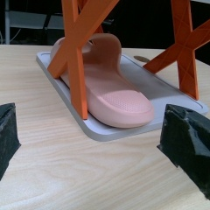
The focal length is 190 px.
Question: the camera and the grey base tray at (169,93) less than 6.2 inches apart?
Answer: No.

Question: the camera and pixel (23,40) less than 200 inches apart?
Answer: Yes.

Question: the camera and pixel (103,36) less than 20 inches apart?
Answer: Yes.

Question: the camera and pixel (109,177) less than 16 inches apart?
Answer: Yes.

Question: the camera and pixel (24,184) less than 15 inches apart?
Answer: Yes.

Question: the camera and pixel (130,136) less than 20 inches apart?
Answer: Yes.

